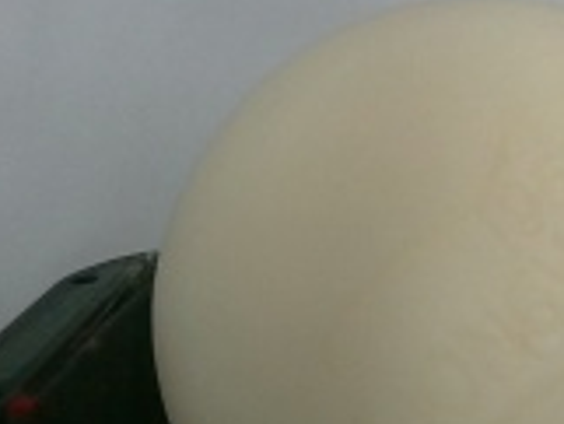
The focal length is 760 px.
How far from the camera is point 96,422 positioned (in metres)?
0.075

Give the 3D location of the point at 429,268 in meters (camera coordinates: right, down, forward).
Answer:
(0.014, 0.005, 0.069)

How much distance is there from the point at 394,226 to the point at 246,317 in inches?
0.64

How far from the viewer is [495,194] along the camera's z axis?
7.0 centimetres

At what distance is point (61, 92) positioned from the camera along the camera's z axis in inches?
4.92

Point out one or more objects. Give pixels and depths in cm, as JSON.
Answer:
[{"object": "round soap", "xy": [485, 317], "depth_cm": 6.7}]

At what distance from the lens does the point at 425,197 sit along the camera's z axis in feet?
0.234

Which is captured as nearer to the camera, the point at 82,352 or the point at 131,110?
the point at 82,352

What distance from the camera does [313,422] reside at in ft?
0.223

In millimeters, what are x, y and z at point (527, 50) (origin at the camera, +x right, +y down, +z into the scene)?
(25, -16, 75)

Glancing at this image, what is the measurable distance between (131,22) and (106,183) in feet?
0.088

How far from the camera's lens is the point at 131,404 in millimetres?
81

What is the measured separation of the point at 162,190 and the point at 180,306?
4.5 cm

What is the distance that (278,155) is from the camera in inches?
3.03

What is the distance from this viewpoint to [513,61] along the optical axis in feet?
0.245

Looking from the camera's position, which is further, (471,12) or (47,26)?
(47,26)

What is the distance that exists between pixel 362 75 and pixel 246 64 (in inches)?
1.85
